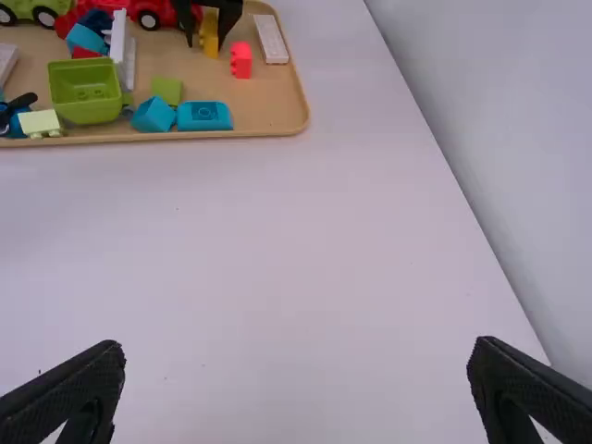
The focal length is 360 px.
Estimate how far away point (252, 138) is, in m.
0.438
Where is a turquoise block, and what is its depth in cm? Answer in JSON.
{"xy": [196, 116], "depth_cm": 41.5}
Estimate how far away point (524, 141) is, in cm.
40.4
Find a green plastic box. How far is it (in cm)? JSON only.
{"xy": [85, 88], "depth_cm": 39.5}
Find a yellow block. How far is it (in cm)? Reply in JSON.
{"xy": [208, 30], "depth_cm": 47.3}
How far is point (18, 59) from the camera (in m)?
0.424
